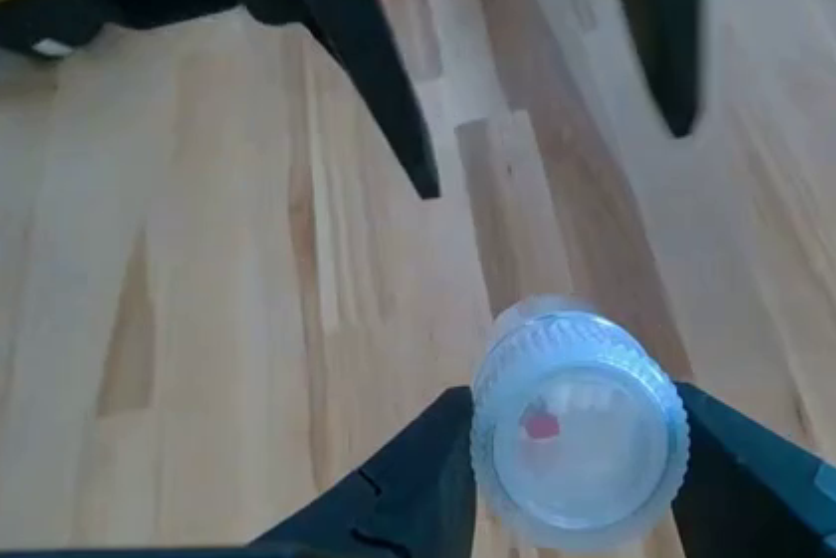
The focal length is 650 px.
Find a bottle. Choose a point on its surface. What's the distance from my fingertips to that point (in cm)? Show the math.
Where the fingertips would meet: pixel (577, 410), depth ≈ 10.9 cm
Bottle: pixel (574, 447), depth ≈ 9.0 cm
Forward = object depth - fingertip depth = 9.0 - 10.9 = -1.9 cm
Right of the fingertips ≈ -0.2 cm
Down from the fingertips ≈ 0.2 cm
Total distance = √(forward² + right² + down²) = √((-1.9)² + (-0.2)² + 0.2²) = 1.9 cm
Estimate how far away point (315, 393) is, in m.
0.321
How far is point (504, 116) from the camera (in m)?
0.377
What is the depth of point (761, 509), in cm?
7.1
